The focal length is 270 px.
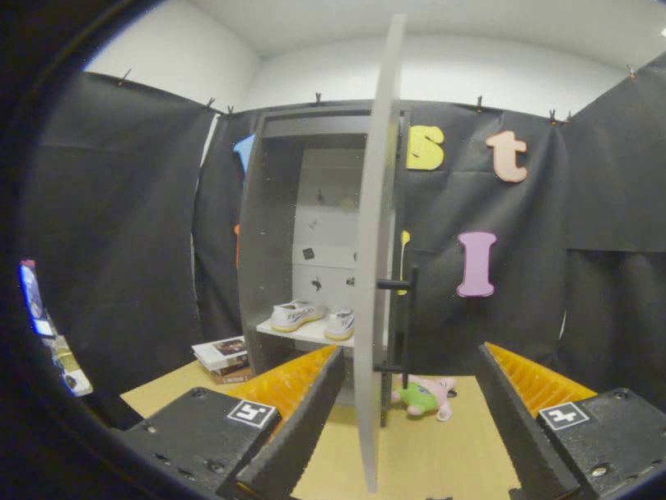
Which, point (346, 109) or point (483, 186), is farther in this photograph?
point (483, 186)

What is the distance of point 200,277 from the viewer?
1288 millimetres

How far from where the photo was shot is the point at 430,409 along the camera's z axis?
64.1 centimetres

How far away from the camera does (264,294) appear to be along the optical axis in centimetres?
76.3

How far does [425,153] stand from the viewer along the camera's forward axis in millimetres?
1009

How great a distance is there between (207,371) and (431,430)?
2.771 ft

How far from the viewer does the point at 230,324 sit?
126.1cm

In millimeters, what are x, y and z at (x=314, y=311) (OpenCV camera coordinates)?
(-65, 212, 790)

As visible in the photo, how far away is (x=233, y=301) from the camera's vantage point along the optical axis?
1.25 meters

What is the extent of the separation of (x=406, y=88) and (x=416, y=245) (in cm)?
91.0

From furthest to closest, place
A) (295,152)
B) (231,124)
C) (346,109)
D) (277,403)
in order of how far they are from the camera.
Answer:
(231,124) > (295,152) > (346,109) > (277,403)

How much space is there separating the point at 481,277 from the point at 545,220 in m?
0.39

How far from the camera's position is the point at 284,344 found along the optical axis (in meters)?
0.85

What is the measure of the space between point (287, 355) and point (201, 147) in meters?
1.24

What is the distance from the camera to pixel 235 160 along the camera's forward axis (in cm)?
126.4

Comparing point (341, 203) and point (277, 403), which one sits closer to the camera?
point (277, 403)

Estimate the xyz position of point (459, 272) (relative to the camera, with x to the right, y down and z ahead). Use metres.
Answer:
(0.494, 0.104, 0.958)
